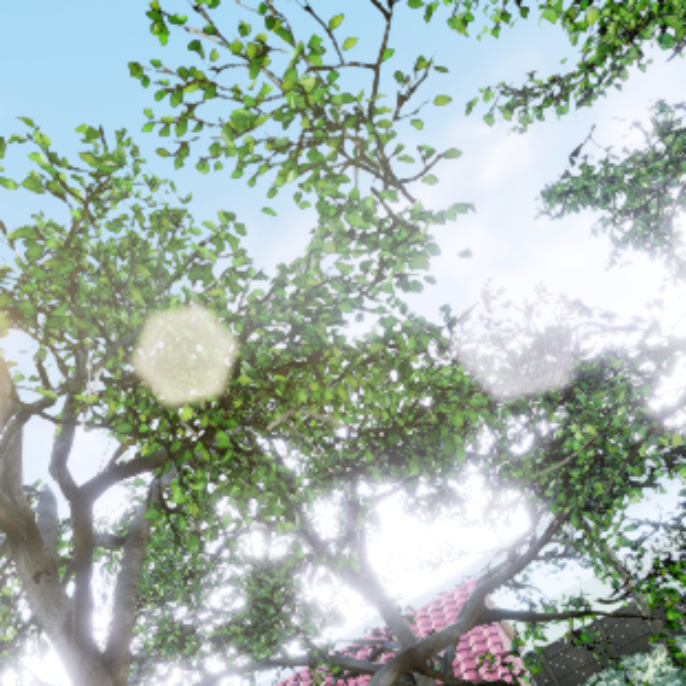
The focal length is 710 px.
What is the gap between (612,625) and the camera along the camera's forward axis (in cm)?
3630

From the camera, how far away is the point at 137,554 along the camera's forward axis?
7.77 metres

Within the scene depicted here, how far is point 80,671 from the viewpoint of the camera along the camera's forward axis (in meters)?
6.48

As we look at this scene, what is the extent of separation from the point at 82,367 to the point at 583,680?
121 ft

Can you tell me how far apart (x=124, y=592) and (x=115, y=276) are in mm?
3472

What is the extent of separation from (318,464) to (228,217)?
10.6 metres

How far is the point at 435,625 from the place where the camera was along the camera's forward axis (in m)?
25.2

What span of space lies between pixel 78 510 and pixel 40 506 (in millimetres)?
2918

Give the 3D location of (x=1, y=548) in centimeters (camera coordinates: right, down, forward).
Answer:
(-624, 374, 1268)

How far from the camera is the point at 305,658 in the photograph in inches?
608

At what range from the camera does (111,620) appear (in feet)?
23.0

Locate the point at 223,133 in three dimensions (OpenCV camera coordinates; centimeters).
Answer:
(-64, -111, 376)

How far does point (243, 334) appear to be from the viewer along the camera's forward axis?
6.07 metres

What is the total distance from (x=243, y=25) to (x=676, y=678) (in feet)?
105

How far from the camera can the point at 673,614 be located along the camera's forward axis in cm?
920

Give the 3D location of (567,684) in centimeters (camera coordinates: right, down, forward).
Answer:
(1136, 1741, 3604)

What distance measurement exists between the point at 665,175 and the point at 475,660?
1609 cm

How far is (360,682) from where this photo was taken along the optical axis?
966 inches
